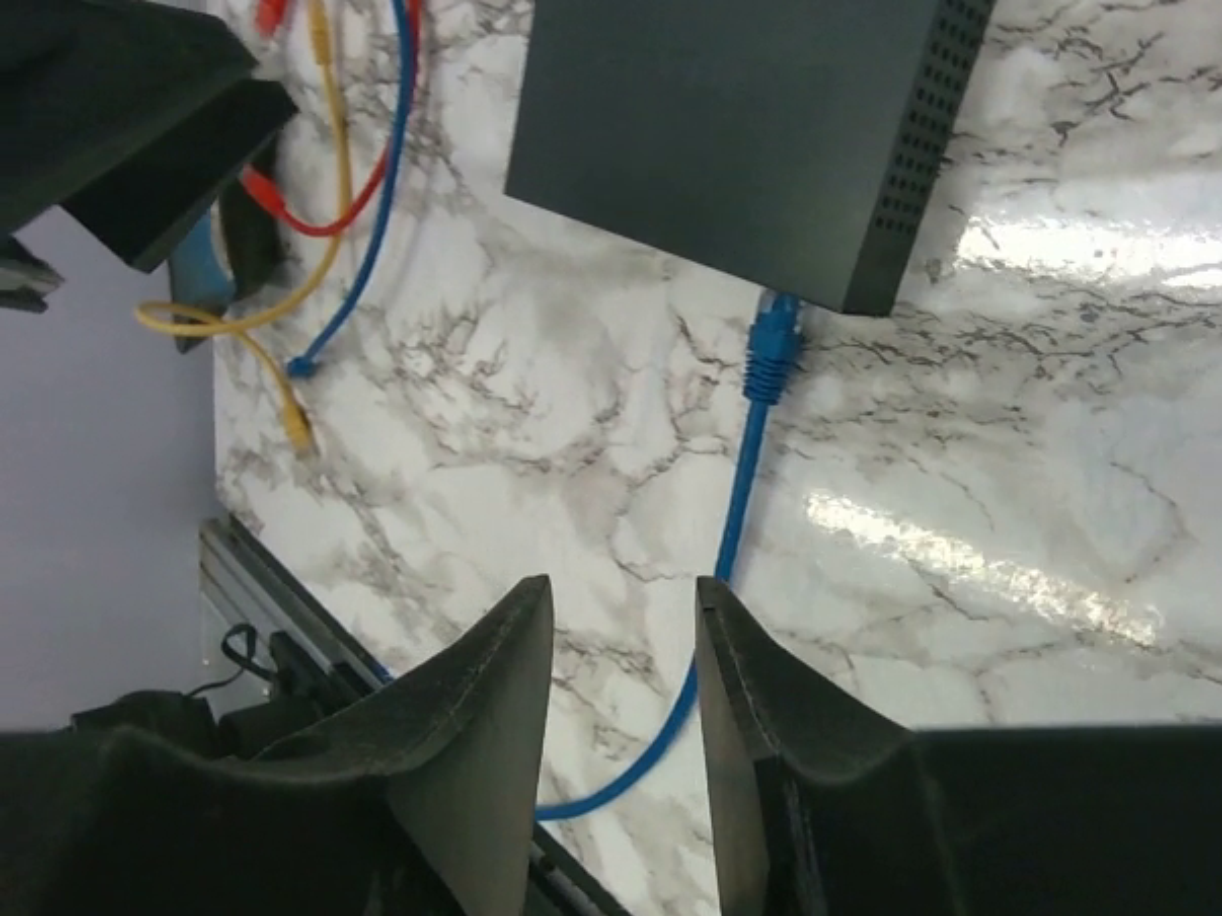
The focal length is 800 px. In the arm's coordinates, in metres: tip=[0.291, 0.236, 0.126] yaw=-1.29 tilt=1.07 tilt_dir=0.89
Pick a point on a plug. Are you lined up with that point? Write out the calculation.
Plug: pixel (773, 349)
Going straight down, the gripper lands at: (909, 537)
Gap right in the picture ≈ -0.033 m
Gap up in the picture ≈ 0.054 m
Picture right, in the arm's axes = (cos(yaw), sin(yaw)) = (cos(-1.29), sin(-1.29)) = (0.277, -0.961)
Picture up, in the arm's axes = (-sin(yaw), cos(yaw)) = (0.961, 0.277)
Move = gap right × picture right + gap up × picture up = -0.033 × (0.277, -0.961) + 0.054 × (0.961, 0.277) = (0.043, 0.047) m
Target = tip + move = (0.291, 0.236) + (0.043, 0.047) = (0.334, 0.283) m
Distance to move = √(0.043² + 0.047²) = 0.064 m
Lined up (within 0.02 m)? 0.064 ≥ 0.02, so no
